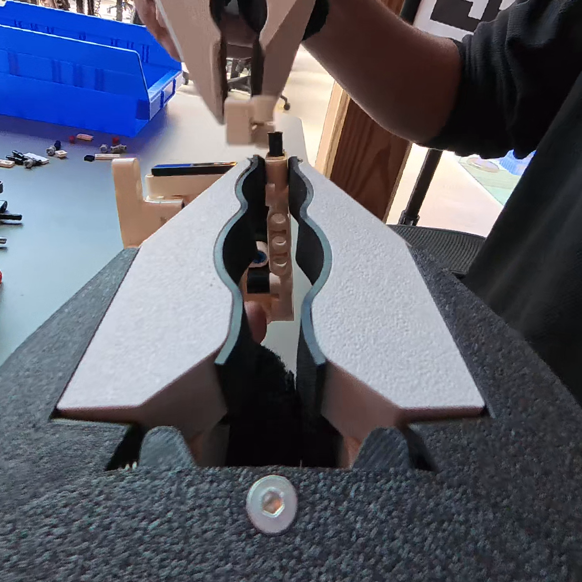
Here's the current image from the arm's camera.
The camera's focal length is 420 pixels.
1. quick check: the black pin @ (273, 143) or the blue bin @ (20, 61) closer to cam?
The black pin.
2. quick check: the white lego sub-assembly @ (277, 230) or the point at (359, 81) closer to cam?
The white lego sub-assembly @ (277, 230).
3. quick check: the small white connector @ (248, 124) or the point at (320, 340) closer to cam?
The point at (320, 340).
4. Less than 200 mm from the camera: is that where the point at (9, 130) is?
No.
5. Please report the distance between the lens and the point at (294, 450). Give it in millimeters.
Approx. 106 mm.
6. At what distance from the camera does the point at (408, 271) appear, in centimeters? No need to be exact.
Approx. 9 cm.
